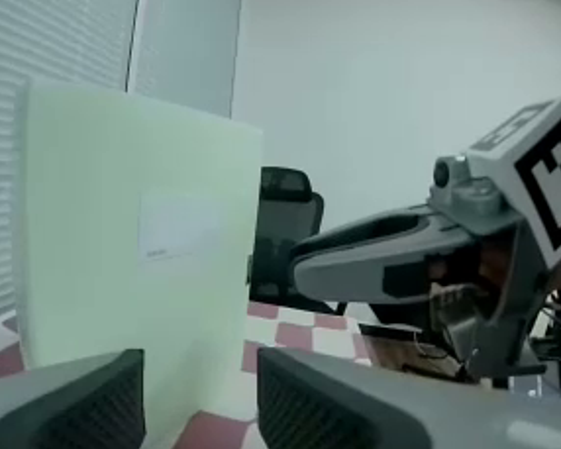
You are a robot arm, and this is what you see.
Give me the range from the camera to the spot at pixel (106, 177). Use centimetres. 16.4
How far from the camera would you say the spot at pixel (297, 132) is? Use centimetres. 188.4
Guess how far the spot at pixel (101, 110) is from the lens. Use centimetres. 15.1
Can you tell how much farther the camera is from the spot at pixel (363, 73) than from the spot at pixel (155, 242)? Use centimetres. 166.8
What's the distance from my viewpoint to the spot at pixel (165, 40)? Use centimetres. 81.3
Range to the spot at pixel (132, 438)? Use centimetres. 9.1
